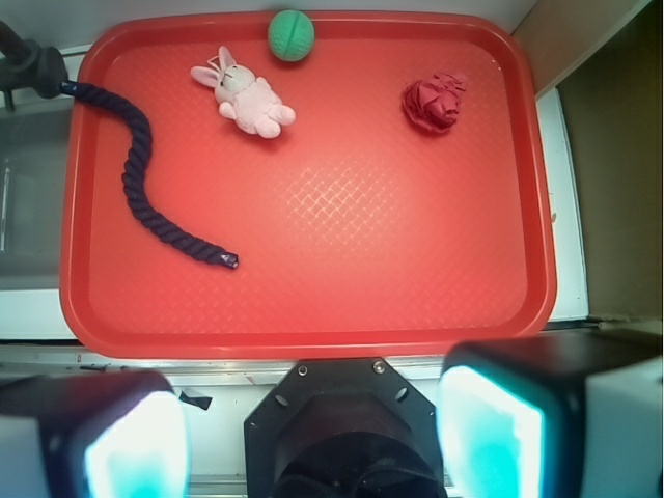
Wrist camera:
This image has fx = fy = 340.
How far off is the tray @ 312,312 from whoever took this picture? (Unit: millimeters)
In this image, the depth of the tray @ 312,312 is roughly 280 millimeters.
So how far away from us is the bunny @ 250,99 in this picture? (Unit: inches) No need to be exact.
The depth of the bunny @ 250,99 is 10 inches.
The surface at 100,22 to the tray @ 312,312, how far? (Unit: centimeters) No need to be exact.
Going straight from the surface at 100,22 to the tray @ 312,312 covers 32 centimeters.
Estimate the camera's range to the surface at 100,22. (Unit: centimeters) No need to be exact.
The camera sees the surface at 100,22 at a depth of 28 centimeters.
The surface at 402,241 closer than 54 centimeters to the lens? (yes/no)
yes
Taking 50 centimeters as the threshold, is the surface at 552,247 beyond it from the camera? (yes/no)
no
